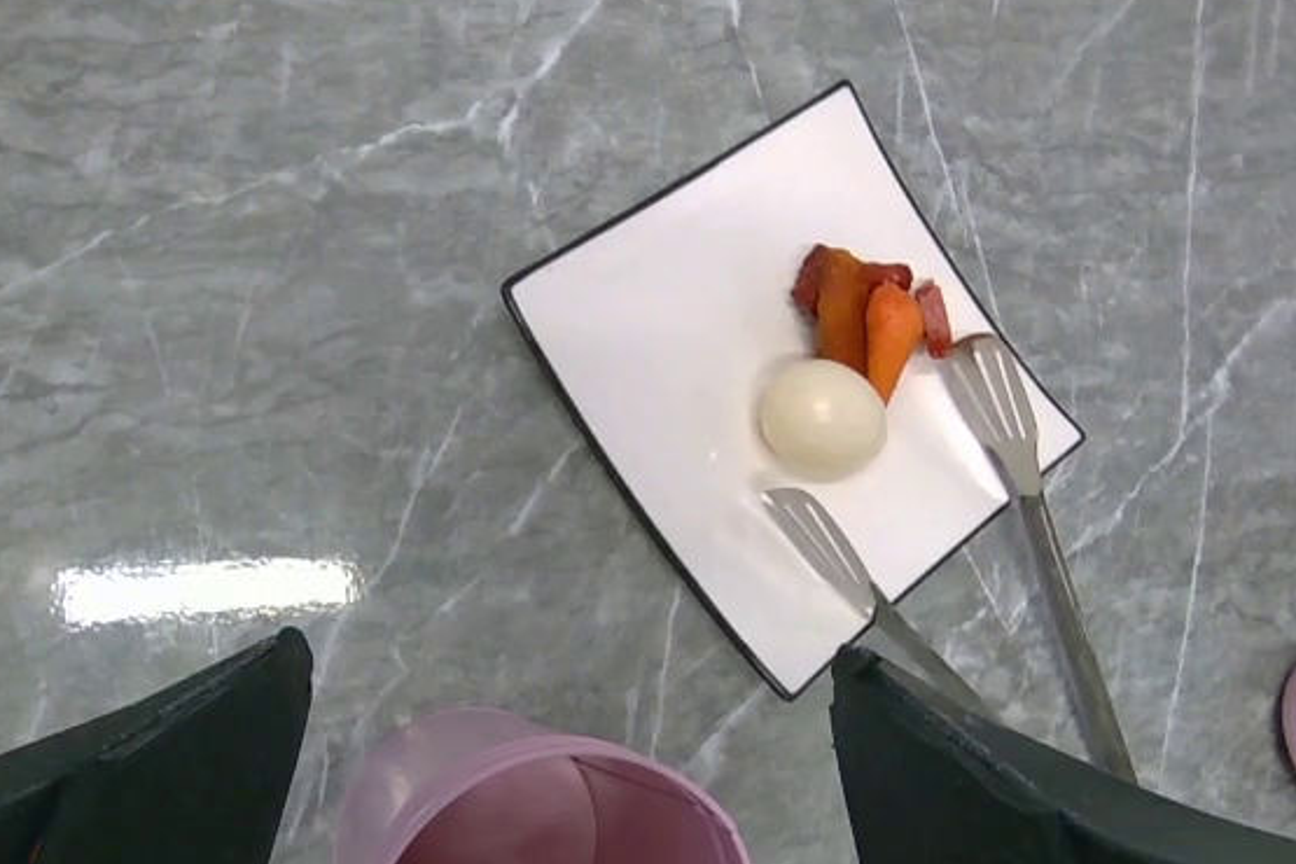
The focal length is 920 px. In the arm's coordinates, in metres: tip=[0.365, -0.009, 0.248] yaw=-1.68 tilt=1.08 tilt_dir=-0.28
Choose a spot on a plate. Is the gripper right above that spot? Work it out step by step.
Plate: pixel (655, 384)
Going straight down, the gripper lands at: (416, 686)
Gap right in the picture ≈ 0.096 m
Gap up in the picture ≈ 0.134 m
Picture right, in the arm's axes = (cos(yaw), sin(yaw)) = (cos(-1.68), sin(-1.68)) = (-0.109, -0.994)
Picture up, in the arm's axes = (-sin(yaw), cos(yaw)) = (0.994, -0.109)
Move = gap right × picture right + gap up × picture up = 0.096 × (-0.109, -0.994) + 0.134 × (0.994, -0.109) = (0.123, -0.110) m
New position = tip + move = (0.365, -0.009) + (0.123, -0.110) = (0.488, -0.119) m
Length of the move = √(0.123² + (-0.110)²) = 0.165 m
Lined up (within 0.02 m)? 0.165 ≥ 0.02, so no
